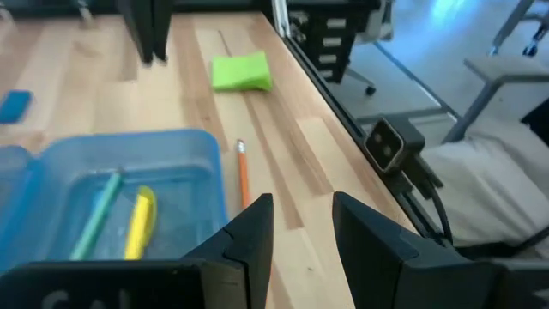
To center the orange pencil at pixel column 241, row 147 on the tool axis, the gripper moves 4.9 centimetres to the left and 3.6 centimetres down.
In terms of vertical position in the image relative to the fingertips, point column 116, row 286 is further down.
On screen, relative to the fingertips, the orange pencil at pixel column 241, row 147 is higher.
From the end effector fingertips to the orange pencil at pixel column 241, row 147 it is 19.6 centimetres.
